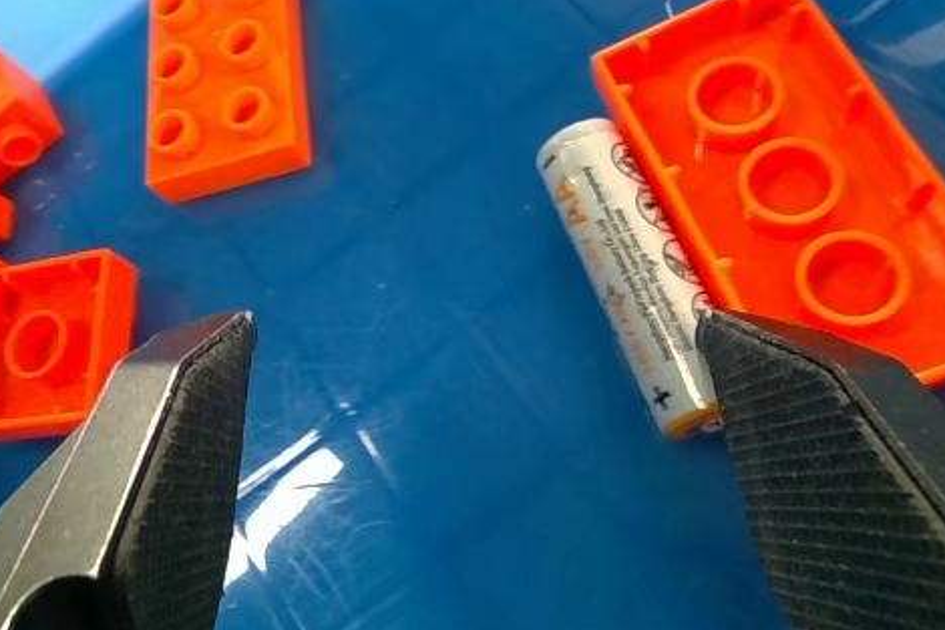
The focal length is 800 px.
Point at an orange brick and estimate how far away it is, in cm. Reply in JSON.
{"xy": [226, 51], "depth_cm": 15.8}
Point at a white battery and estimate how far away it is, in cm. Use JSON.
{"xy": [646, 286], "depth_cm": 11.6}
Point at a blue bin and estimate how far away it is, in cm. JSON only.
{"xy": [481, 572], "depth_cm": 12.0}
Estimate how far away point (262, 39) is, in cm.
15.6
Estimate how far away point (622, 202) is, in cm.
12.2
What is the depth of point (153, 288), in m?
0.158
